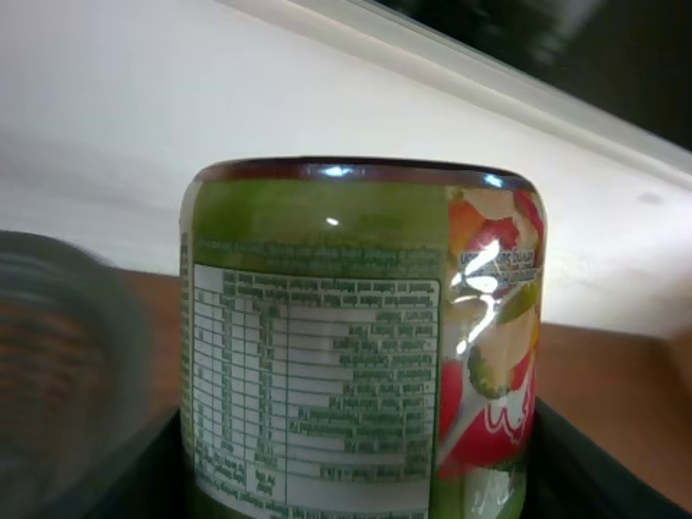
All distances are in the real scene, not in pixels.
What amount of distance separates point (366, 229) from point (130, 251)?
22.10 inches

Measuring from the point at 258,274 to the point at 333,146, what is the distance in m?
0.44

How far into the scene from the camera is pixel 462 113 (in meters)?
0.48

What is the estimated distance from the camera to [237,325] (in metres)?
0.07

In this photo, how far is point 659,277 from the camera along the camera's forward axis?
85.2 centimetres

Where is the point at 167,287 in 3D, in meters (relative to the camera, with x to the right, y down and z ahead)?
(-0.225, 0.036, 0.596)

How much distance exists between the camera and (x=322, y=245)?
6.3 cm

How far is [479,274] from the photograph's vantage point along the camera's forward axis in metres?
0.07

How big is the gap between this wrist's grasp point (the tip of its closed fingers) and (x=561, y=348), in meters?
0.92

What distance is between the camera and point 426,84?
0.45 m

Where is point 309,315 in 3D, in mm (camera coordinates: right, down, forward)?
(-5, 7, 63)

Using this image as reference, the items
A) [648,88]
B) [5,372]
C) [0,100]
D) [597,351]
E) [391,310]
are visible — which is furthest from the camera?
[597,351]

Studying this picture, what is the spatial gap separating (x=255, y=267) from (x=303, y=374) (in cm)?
1.6

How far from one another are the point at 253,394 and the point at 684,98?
0.96 m

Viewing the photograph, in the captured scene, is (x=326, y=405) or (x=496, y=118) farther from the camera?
(x=496, y=118)

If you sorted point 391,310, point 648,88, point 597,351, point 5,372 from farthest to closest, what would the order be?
point 597,351 → point 648,88 → point 5,372 → point 391,310

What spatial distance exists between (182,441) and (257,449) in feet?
0.06

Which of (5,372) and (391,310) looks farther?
(5,372)

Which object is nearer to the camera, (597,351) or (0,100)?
(0,100)

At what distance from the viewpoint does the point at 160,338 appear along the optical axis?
553 mm

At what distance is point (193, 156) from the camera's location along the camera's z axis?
46.9 cm

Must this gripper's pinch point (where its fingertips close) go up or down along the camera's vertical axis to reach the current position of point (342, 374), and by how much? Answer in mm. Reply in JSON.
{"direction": "up", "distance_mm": 18}

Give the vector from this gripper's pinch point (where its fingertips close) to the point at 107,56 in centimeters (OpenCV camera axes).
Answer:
(-19.3, -19.7, 28.3)

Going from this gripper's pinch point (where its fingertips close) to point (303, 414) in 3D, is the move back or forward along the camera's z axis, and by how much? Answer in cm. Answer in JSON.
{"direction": "back", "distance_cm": 3.1}

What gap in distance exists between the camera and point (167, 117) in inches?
16.96

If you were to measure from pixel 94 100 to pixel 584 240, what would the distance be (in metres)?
0.67

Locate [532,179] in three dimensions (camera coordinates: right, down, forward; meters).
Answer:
(0.235, -0.101, 0.583)
